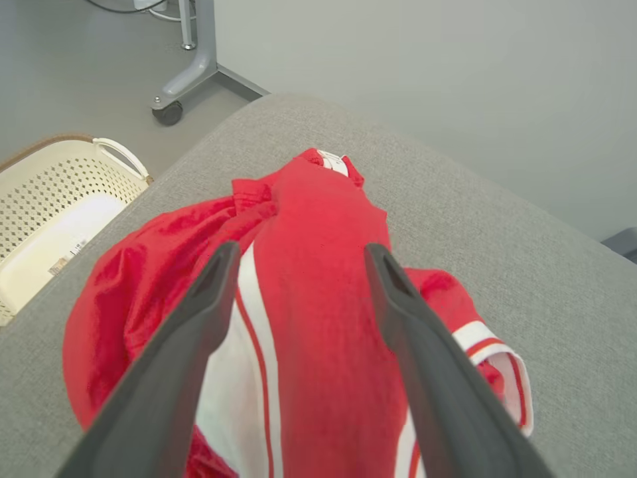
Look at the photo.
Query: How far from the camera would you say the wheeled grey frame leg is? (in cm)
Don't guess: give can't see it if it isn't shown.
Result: 76 centimetres
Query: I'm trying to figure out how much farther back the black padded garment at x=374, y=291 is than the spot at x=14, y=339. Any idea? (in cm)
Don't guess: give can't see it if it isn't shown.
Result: can't see it
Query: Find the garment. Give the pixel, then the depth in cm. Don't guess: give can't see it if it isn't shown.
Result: x=320, y=318, 14 centimetres
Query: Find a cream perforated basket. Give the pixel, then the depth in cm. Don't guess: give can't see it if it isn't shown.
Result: x=9, y=226, 51 centimetres
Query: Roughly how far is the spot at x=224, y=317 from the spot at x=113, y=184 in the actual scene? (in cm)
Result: 62 centimetres
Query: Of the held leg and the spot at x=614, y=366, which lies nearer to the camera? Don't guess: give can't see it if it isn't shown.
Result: can't see it
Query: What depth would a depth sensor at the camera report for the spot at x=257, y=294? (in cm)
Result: 15 centimetres
